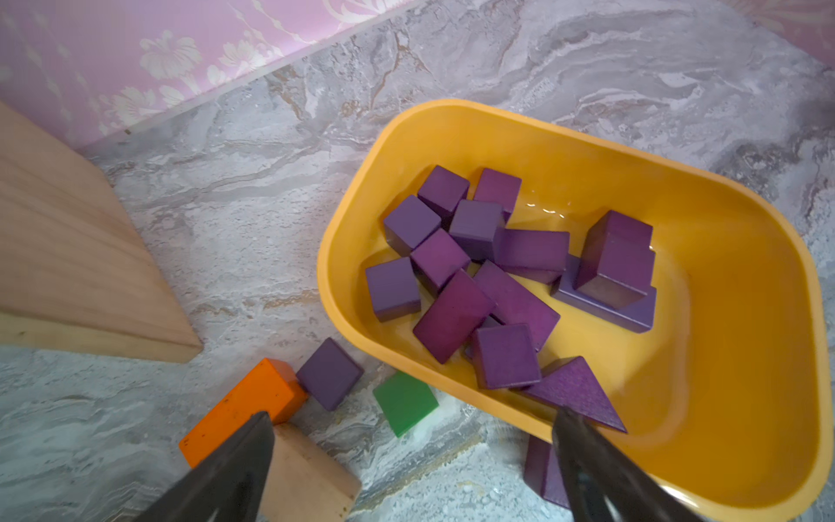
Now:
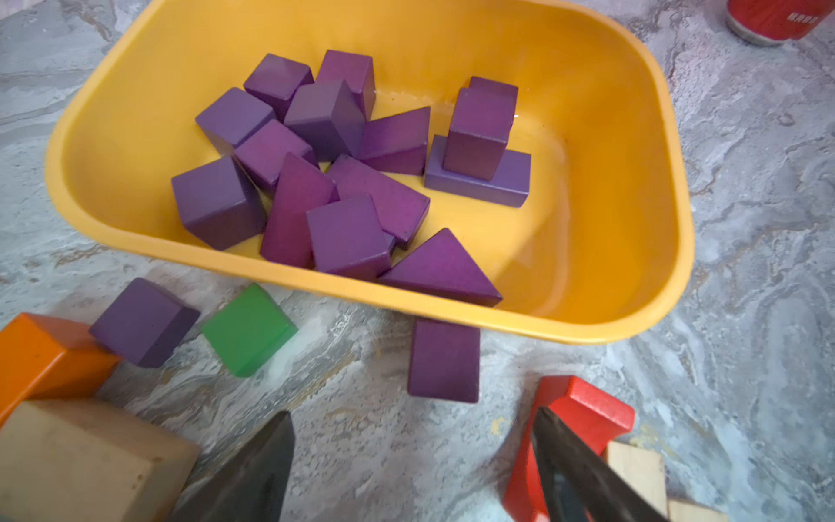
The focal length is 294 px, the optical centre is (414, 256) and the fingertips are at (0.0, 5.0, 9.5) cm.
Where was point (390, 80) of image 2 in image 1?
[529, 193]
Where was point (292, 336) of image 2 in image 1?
[434, 409]
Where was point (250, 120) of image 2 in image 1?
[425, 228]
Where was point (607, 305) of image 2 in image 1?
[732, 472]
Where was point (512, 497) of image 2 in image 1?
out of view
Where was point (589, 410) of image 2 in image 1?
out of view
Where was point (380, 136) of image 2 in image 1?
[519, 247]
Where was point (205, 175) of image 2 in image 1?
[390, 272]
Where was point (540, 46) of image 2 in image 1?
[680, 200]
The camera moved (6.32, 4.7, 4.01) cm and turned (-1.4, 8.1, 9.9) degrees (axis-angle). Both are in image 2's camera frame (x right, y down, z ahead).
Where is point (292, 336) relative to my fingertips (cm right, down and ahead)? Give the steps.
Match in image 1: (434, 409)
Lens distortion: small
Without the rotation = (434, 409) rotated by (1.4, -8.1, -9.9) degrees = (418, 397)
Parallax in x = 418 − 292 = 126 px
Pixels from centre = 418 − 414 = 4 px
Depth = (focal length × move right − pixels from centre × move ahead) / parallax = (294 × 6.32 − 4 × 4.01) / 126 = (1858.08 − 16.04) / 126 = 1842.04 / 126 = 14.6 cm
Right of the camera ≈ -6.1 cm
Down from the camera ≈ 3.7 cm
Offset = (right, down, depth) − fingertips = (-6.1, 3.7, 14.6) − (0.0, 5.0, 9.5) = (-6.1, -1.3, 5.1) cm
Between the fingers? no
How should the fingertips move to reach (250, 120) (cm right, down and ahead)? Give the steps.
Match in image 1: (425, 228)
Lens distortion: small
Without the rotation = (425, 228) rotated by (1.4, -8.1, -9.9) degrees = (378, 223)
Parallax in x = 378 − 250 = 128 px
Pixels from centre = 378 − 414 = -36 px
Depth = (focal length × move right − pixels from centre × move ahead) / parallax = (294 × 6.32 − (-36) × 4.01) / 128 = (1858.08 − (-144.36)) / 128 = 2002.44 / 128 = 15.6 cm
Right of the camera ≈ -8.7 cm
Down from the camera ≈ -6.8 cm
Offset = (right, down, depth) − fingertips = (-8.7, -6.8, 15.6) − (0.0, 5.0, 9.5) = (-8.7, -11.8, 6.1) cm
Between the fingers? no
